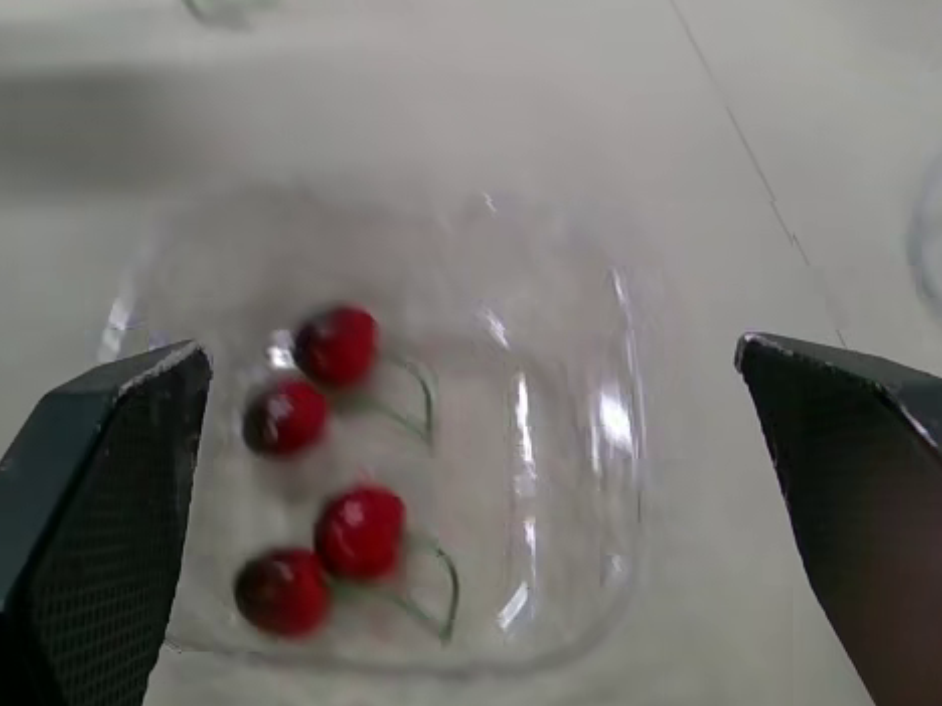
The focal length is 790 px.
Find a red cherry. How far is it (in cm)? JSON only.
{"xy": [282, 594], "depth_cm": 24.2}
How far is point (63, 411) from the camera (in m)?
0.071
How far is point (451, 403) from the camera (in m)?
0.303
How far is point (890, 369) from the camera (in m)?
0.079
